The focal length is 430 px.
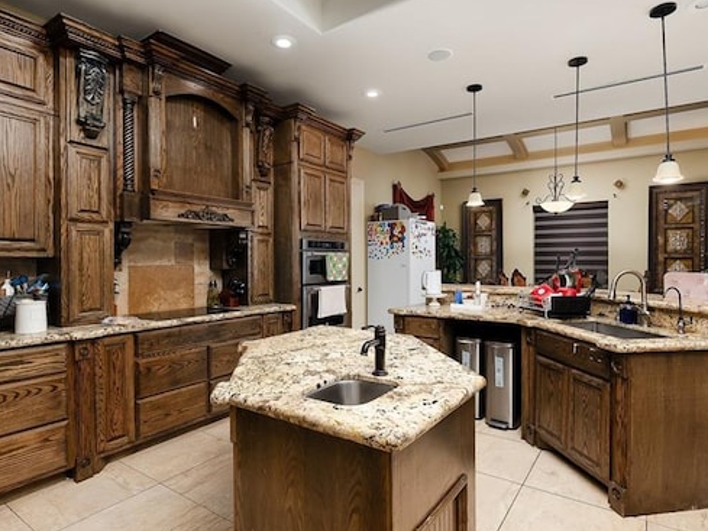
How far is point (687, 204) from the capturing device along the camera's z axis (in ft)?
20.0

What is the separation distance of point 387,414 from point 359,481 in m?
0.21

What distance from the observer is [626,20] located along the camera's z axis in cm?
273

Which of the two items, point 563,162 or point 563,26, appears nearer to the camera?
point 563,26

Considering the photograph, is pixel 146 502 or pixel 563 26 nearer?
pixel 146 502

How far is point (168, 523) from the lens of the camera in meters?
2.13

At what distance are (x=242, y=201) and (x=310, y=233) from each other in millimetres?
801

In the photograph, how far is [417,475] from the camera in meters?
1.25

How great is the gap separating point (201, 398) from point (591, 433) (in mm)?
2574

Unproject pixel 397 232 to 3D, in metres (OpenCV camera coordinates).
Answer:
(0.57, -0.43, 5.59)

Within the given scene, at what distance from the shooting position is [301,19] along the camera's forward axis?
9.16 ft

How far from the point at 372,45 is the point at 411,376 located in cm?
253

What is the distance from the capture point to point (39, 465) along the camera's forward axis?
7.71 feet

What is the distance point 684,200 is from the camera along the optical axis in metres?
6.11

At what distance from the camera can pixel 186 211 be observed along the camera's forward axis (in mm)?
3176

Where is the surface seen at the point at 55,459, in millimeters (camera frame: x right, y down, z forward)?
(-1675, 1092, 2416)

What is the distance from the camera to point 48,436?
2.38 meters

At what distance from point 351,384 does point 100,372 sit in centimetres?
184

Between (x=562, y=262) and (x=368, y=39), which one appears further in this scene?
(x=562, y=262)

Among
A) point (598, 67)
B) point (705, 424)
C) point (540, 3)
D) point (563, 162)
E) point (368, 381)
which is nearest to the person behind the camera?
point (368, 381)

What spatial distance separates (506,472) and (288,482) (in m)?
1.81

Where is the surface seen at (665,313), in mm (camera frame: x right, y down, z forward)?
(1904, 293, 2606)

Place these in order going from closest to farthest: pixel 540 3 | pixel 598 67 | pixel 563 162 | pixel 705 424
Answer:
pixel 705 424 < pixel 540 3 < pixel 598 67 < pixel 563 162
